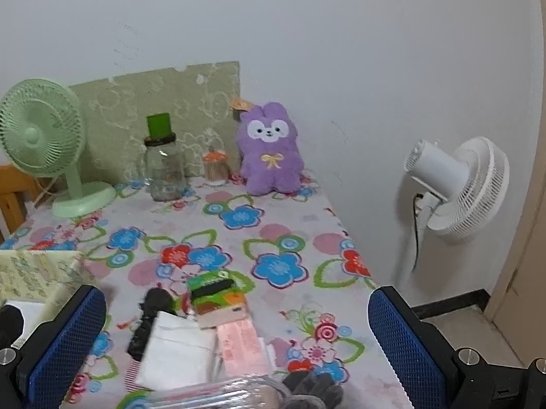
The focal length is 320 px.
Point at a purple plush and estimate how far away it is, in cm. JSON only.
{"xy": [266, 137], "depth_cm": 66.8}
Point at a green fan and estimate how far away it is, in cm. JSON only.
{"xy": [38, 123], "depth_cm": 51.7}
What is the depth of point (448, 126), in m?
0.760
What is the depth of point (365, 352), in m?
0.291
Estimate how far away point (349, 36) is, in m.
0.670
